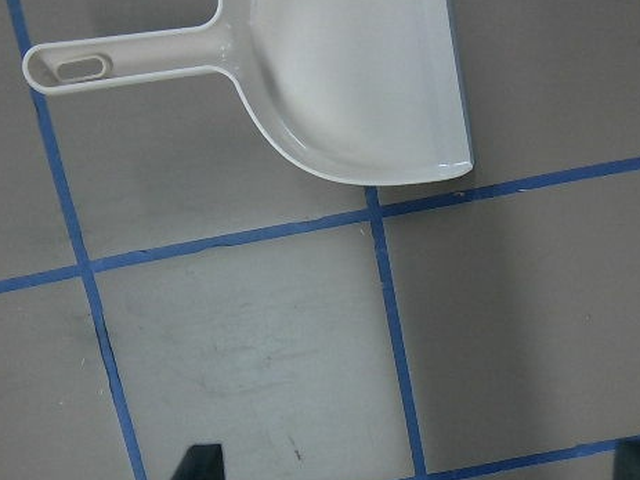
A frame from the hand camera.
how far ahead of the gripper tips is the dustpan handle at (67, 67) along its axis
28.7 cm
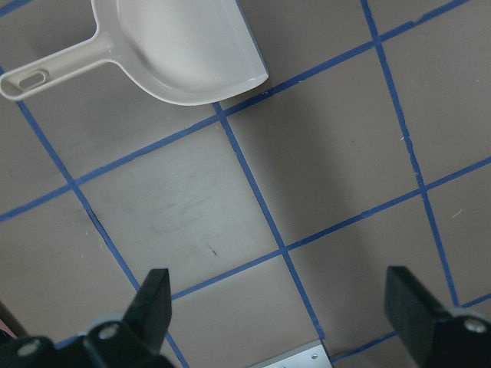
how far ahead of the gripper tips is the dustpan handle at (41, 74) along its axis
27.6 cm
